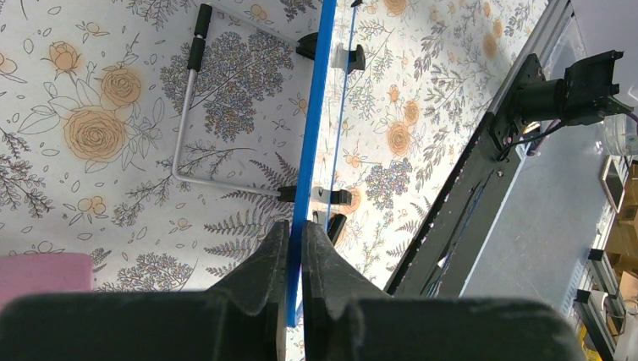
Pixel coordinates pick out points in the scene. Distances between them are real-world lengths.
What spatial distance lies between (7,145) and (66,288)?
0.103 meters

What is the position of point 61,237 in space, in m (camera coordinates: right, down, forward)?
(-0.181, 0.040, 0.245)

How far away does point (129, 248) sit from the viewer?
272mm

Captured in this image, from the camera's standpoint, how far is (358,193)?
1.360 ft

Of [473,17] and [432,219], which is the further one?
[473,17]

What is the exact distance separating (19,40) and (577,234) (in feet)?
3.199

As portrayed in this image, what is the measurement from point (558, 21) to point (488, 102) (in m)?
0.311

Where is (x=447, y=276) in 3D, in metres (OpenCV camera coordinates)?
(0.180, 0.135, 0.517)

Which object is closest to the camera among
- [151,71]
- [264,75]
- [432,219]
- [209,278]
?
[151,71]

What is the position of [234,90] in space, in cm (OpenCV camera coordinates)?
(-7.5, -8.0, 32.2)

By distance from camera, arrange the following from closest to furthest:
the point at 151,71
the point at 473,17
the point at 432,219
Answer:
the point at 151,71, the point at 432,219, the point at 473,17

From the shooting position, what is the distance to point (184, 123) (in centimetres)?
29.5

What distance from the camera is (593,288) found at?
87.3 centimetres

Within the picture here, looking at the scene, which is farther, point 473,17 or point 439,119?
point 473,17

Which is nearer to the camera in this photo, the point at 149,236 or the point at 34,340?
the point at 34,340

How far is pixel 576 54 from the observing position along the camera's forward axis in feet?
2.573

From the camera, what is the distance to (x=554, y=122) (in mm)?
689

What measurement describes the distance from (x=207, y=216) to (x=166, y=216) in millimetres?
35

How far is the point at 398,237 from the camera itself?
457mm

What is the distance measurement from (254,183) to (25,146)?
171 mm

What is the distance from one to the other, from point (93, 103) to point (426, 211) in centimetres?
39.8

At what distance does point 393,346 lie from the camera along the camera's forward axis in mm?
31

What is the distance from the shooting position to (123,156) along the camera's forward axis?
26.8 centimetres
